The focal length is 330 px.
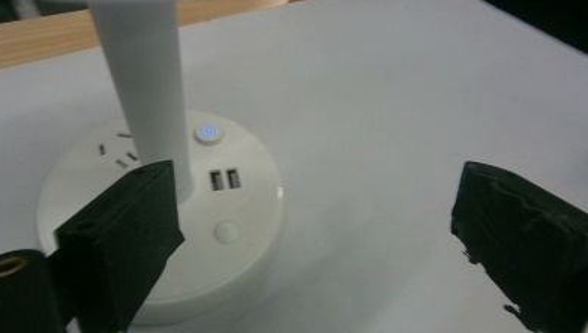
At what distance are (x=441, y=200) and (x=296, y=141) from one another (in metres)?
0.109

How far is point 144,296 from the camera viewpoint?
78mm

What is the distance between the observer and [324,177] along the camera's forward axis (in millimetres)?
220

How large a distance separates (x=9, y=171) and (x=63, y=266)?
6.50 inches

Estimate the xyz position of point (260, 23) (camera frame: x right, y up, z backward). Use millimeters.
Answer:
(-34, 144, -326)

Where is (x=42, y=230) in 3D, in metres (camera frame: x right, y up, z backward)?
(-0.107, -0.027, -0.134)

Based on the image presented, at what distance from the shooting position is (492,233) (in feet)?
0.253

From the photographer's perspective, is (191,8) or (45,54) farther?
(191,8)

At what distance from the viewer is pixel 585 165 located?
28.3cm

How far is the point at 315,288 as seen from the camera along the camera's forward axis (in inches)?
6.76

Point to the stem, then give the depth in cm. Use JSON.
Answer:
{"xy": [143, 81], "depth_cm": 9.8}

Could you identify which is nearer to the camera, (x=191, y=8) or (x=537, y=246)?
(x=537, y=246)

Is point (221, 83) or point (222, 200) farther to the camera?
point (221, 83)

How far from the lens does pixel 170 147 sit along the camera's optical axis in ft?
0.413

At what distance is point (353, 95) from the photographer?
0.925 ft

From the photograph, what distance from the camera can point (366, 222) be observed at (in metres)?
0.204

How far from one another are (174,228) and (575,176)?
1.048 feet

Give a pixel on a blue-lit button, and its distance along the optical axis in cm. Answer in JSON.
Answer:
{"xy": [209, 135], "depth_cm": 18.1}
